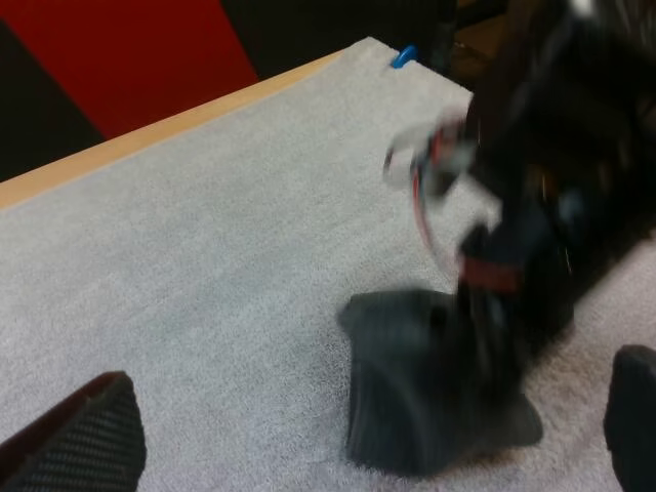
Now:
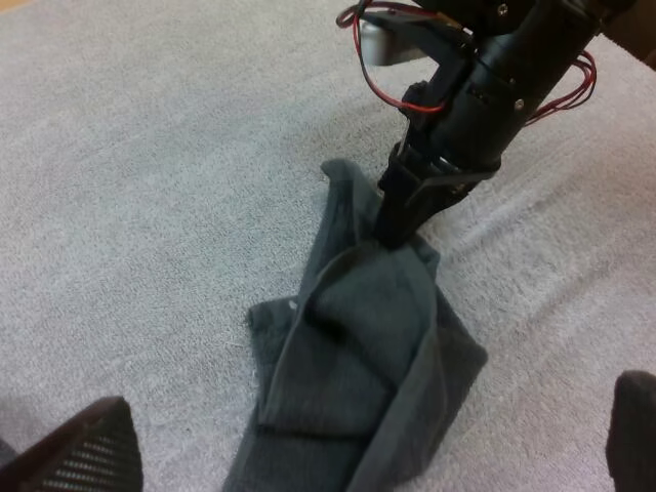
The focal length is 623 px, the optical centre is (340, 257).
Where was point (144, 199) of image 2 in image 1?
[186, 352]
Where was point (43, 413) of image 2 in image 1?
out of view
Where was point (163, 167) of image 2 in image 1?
[204, 320]
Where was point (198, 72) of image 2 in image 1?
[234, 228]
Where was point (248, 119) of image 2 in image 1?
[281, 269]
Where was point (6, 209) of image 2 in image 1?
[60, 370]
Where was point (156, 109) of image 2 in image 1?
[196, 265]
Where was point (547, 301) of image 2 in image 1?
[582, 435]
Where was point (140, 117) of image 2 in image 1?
[183, 274]
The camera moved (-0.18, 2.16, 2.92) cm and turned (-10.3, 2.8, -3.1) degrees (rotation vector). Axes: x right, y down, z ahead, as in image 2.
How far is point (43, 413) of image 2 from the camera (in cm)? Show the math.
Match in image 1: out of view, so can't triangulate
Depth ≈ 37.5 cm
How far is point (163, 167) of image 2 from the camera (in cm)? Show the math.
Match in image 1: (204, 320)
Lens distortion: small
Without the rotation = (204, 320) rotated by (10.3, -2.8, 3.1) degrees = (172, 199)
Shift in y = 199 - 167 = 32 px
Pixels from centre = 199 - 257 = -58 px
Depth = (focal length × move down - pixels from centre × move ahead) / shift = (623 × 2.16 - (-58) × 2.92) / 32 = (1345.68 - (-169.36)) / 32 = 1515.04 / 32 = 47.3 cm
